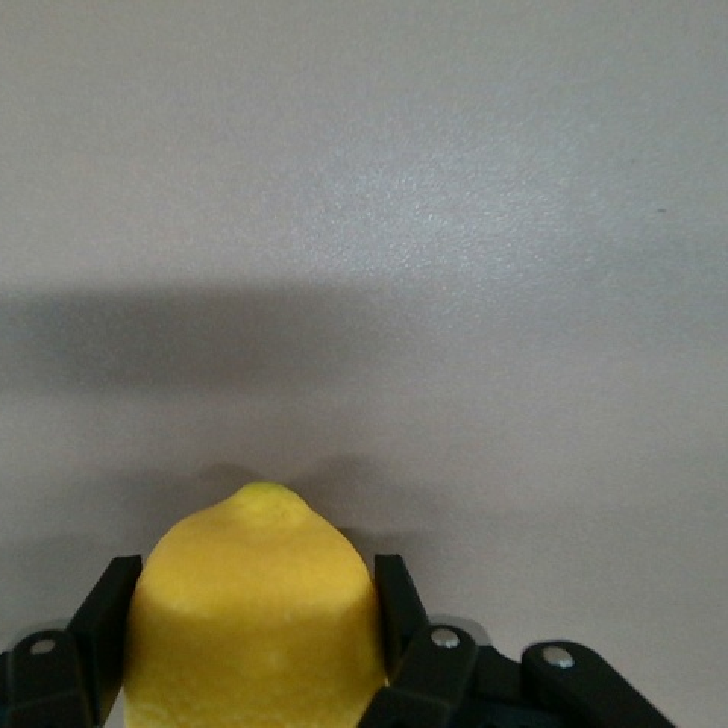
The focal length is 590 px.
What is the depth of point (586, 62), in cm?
15.0
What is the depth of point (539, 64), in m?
0.150
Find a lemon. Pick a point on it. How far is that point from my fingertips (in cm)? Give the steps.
Where the fingertips would meet: at (257, 580), depth ≈ 16.4 cm
Lemon: at (254, 621), depth ≈ 11.9 cm
Forward = object depth − fingertip depth = 11.9 − 16.4 = -4.5 cm
Right of the fingertips ≈ 0.2 cm
Down from the fingertips ≈ -0.8 cm
Total distance = √(forward² + right² + down²) = √((-4.5)² + 0.2² + (-0.8)²) = 4.6 cm
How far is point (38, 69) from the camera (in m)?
0.152
